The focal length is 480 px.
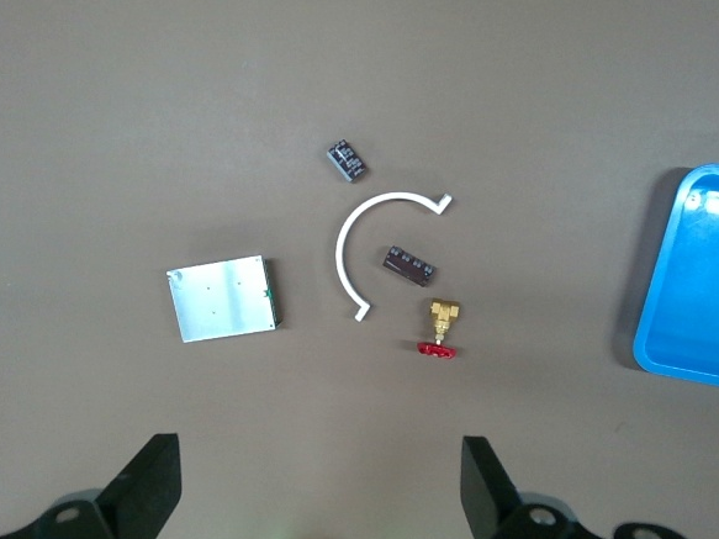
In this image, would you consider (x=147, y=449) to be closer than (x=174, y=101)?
Yes

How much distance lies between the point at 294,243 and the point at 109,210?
0.857ft

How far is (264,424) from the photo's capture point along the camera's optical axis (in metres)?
0.68

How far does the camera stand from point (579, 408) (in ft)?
2.14

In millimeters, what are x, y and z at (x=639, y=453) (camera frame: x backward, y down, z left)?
(-654, 253, -386)

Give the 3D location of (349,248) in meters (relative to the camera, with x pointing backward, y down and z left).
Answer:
(-0.641, -0.028, 0.013)

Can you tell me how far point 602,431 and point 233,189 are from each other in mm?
601

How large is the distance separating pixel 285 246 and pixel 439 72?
0.975ft

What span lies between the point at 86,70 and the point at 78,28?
5.3 cm

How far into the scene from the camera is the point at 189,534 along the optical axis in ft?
2.33

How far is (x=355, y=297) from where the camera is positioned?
0.62 m

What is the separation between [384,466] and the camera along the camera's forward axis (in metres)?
0.68

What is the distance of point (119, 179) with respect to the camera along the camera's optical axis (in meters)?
0.65

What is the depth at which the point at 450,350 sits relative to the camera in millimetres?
616

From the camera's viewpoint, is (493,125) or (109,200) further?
(109,200)

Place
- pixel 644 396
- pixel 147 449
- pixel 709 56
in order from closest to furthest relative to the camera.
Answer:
1. pixel 147 449
2. pixel 709 56
3. pixel 644 396

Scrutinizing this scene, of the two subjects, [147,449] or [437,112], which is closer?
[147,449]

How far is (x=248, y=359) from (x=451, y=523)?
0.38m

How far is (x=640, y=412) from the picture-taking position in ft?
2.12

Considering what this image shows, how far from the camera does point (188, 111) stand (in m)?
0.63

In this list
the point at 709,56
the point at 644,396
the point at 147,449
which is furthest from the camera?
the point at 644,396

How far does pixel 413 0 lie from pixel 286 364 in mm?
500

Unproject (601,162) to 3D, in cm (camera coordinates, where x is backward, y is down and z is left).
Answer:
(-60.9, -13.5, -30.5)
